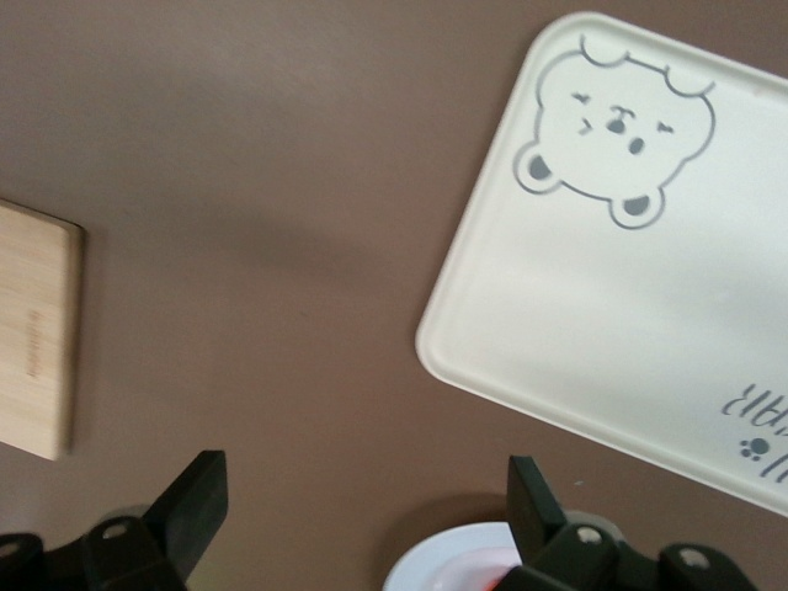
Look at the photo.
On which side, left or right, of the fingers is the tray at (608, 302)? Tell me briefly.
Easy: right.
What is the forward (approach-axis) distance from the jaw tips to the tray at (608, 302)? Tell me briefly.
185mm.
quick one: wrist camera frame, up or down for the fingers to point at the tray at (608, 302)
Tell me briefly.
Up from the camera's view.
